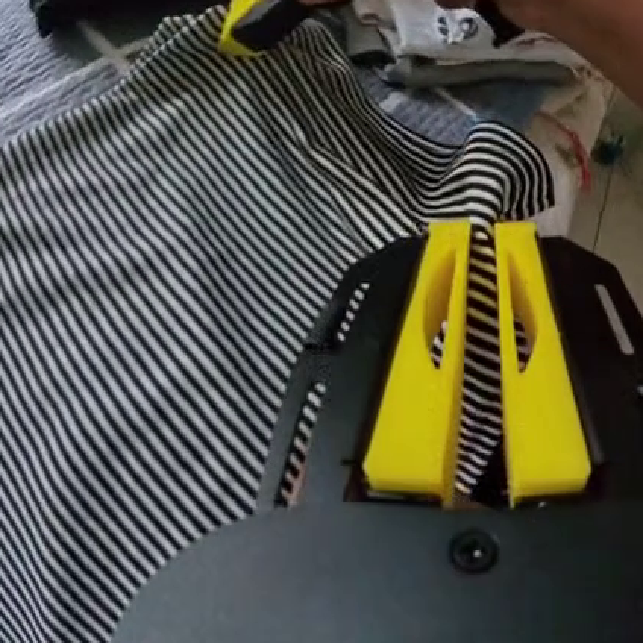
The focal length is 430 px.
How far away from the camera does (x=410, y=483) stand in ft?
0.22

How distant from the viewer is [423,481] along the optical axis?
6.7cm

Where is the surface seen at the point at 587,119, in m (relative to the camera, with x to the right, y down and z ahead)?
(0.291, -0.225, 0.375)

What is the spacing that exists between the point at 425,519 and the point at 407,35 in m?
0.34

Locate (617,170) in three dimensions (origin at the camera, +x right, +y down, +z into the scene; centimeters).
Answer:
(104.6, -52.4, 119.9)

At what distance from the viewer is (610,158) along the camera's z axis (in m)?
1.19

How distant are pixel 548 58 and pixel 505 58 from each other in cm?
6.5

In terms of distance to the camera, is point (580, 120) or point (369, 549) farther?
point (580, 120)

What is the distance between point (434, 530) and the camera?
5.5 cm

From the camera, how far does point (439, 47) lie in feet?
0.93

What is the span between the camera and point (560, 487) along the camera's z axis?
2.37 inches

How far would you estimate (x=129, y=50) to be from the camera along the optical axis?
0.891 feet

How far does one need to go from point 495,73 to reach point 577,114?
0.13 metres

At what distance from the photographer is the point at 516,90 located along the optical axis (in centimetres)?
34.0

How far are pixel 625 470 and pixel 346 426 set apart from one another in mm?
48

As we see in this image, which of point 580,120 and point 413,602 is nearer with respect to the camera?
point 413,602

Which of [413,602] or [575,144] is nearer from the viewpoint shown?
[413,602]

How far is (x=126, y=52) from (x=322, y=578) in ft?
1.13

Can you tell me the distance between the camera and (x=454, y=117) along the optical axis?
301mm

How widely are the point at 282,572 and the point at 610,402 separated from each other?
2.38 inches

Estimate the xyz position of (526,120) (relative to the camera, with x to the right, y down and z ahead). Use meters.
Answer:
(0.182, -0.184, 0.328)
